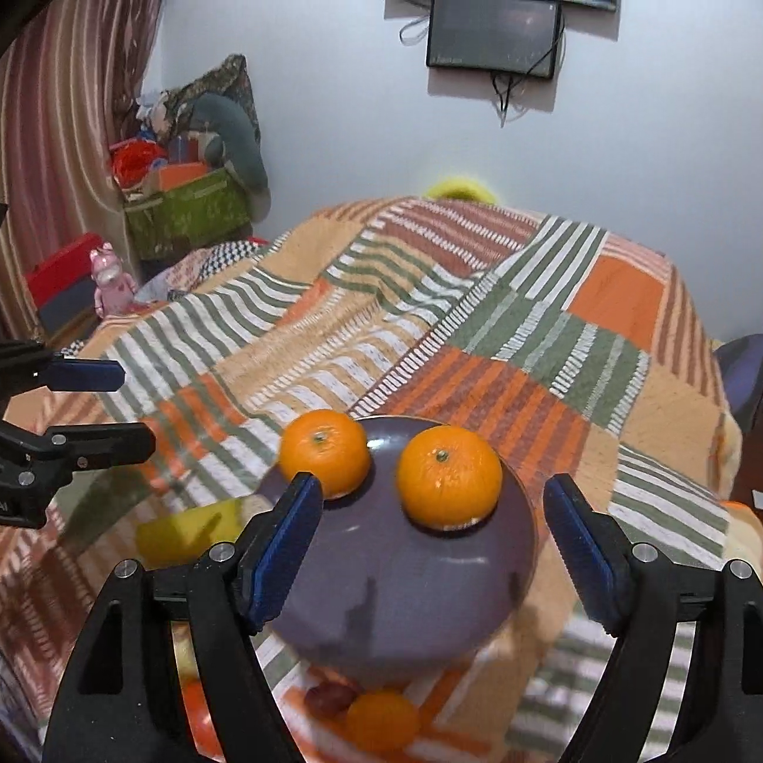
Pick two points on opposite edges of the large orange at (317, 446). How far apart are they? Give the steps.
Real size ≈ 6.2 cm
Edge pixels: (285, 430), (367, 472)
Size in the image = √((367 − 285)² + (472 − 430)²) = 92 px
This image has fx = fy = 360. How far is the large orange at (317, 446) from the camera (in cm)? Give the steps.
Distance from the camera = focal length × real size ÷ size in the image = 360 × 6.2 ÷ 92 = 24.3 cm
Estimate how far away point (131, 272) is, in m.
1.195
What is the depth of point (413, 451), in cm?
21.7
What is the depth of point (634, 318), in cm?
39.6
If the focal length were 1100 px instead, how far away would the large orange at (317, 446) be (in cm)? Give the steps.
Distance from the camera = focal length × real size ÷ size in the image = 1100 × 6.2 ÷ 92 = 74.1 cm
